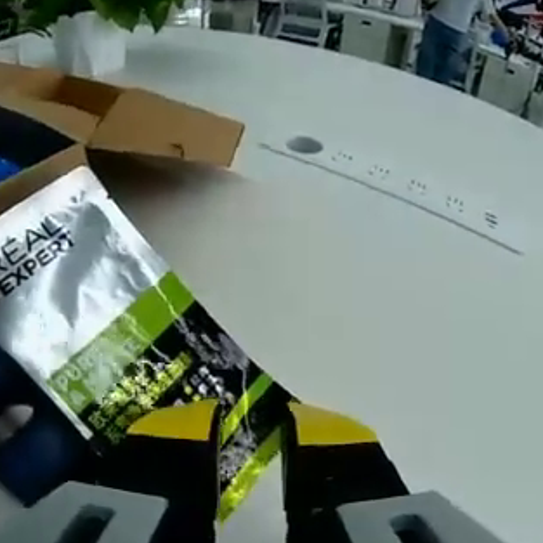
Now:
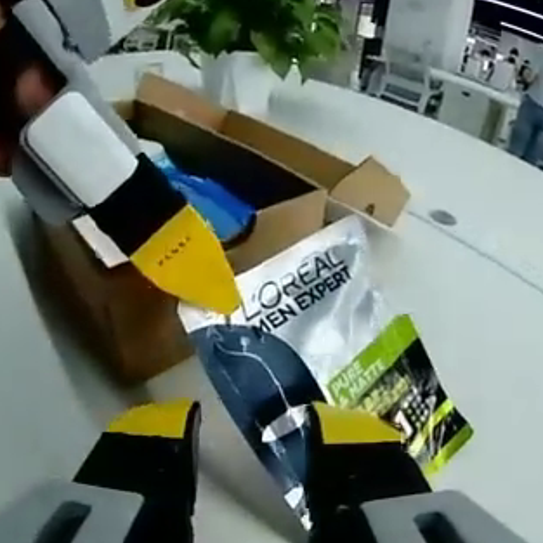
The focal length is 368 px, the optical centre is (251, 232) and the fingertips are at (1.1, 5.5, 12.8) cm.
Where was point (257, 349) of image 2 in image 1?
out of view
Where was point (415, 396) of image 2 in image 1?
[204, 375]
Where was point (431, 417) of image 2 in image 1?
[241, 398]
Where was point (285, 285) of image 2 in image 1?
out of view
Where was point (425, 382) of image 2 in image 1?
[221, 353]
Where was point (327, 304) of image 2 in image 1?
[37, 283]
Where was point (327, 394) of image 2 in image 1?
[49, 391]
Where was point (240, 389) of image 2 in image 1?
out of view
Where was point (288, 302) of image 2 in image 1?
out of view
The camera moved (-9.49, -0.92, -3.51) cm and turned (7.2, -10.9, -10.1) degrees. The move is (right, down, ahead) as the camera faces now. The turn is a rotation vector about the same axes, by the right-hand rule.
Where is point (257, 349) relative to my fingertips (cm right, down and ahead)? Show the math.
In image 1: out of view, so can't triangulate
Estimated depth: about 14.5 cm
Right of the camera: about 0.2 cm
Down from the camera: about 4.8 cm
From the fingertips = (right, down, depth) - fingertips = (0.2, 4.8, 14.5) - (1.1, 5.5, 12.8) = (-0.9, -0.7, 1.7) cm
Between the fingers? no
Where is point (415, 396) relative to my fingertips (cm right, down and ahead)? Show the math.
In image 1: (204, 375)
Lens distortion: too large to triangulate
Estimated depth: about 16.6 cm
Right of the camera: about 8.6 cm
Down from the camera: about 8.6 cm
From the fingertips = (right, down, depth) - fingertips = (8.6, 8.6, 16.6) - (1.1, 5.5, 12.8) = (7.5, 3.1, 3.8) cm
Between the fingers? no
